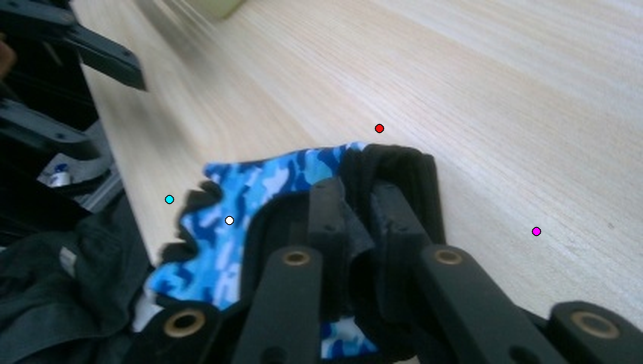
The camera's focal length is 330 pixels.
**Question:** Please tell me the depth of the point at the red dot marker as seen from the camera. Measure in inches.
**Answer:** About 6 inches.

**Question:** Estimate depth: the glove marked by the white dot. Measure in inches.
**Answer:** About 6 inches.

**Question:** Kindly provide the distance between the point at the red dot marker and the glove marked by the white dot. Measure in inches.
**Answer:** About 3 inches.

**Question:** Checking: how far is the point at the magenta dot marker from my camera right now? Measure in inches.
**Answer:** About 4 inches.

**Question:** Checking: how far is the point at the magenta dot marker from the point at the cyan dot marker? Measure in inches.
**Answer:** About 7 inches.

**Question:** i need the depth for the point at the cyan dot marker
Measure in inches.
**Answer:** About 8 inches.

